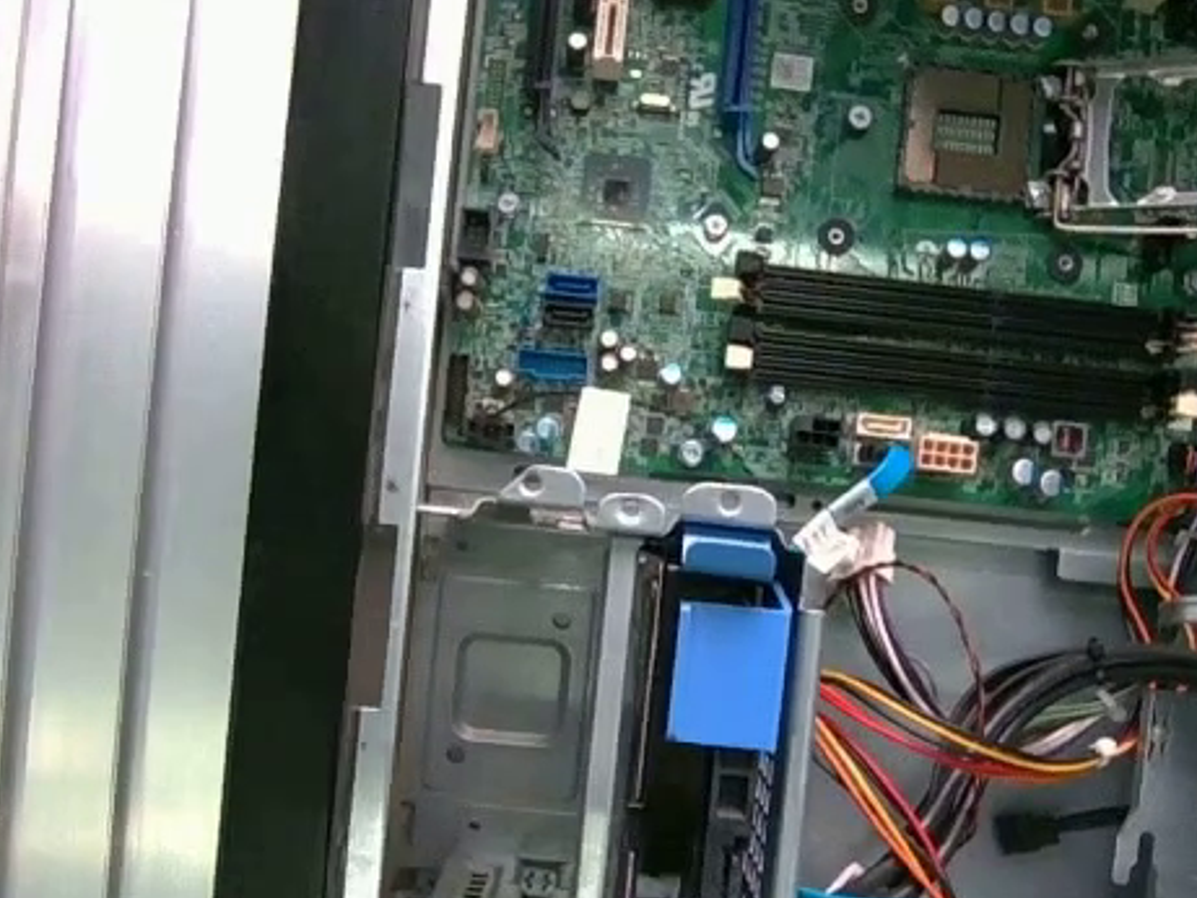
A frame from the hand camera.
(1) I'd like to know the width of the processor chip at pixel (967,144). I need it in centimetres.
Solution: approx. 4.0 centimeters
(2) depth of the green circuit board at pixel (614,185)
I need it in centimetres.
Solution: approx. 32.6 centimeters
